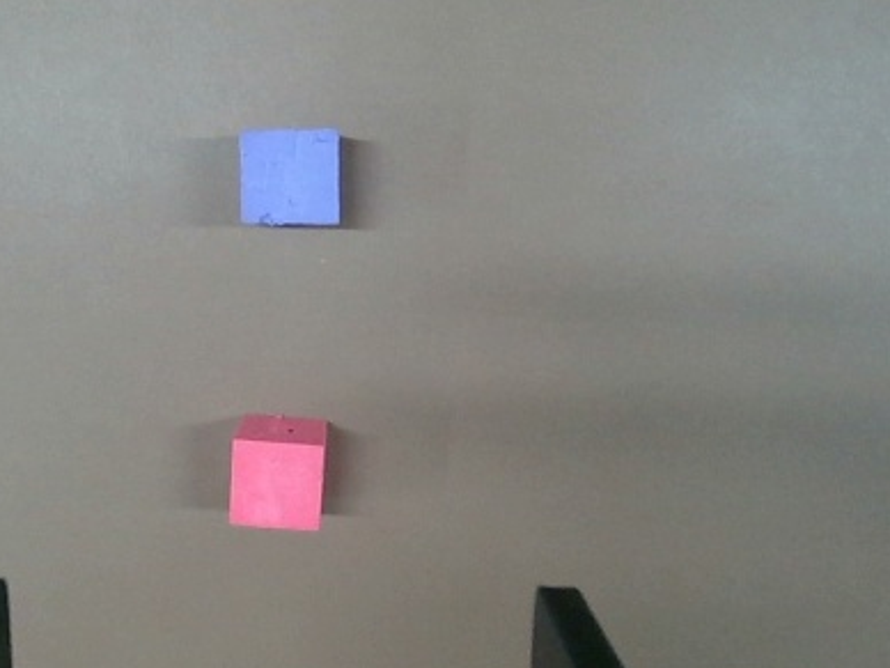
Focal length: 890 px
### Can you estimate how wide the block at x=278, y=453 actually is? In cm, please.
I'd say 5.8cm.

